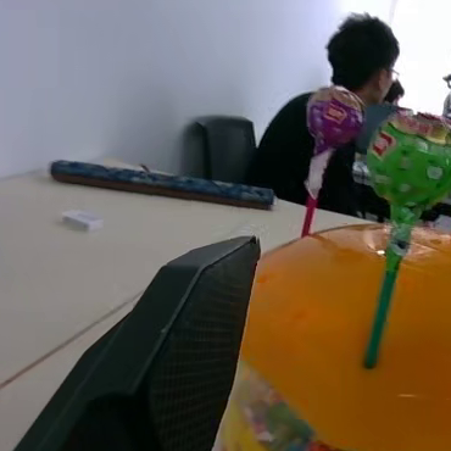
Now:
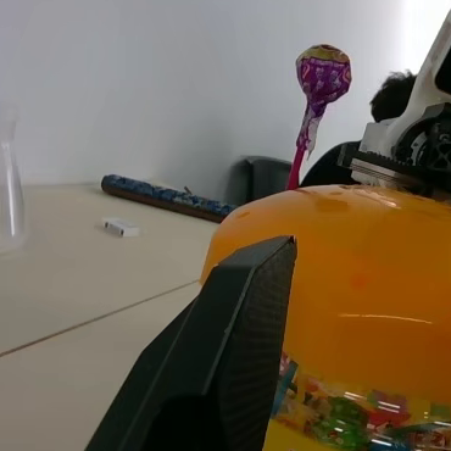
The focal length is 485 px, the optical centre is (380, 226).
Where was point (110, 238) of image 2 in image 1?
[73, 234]
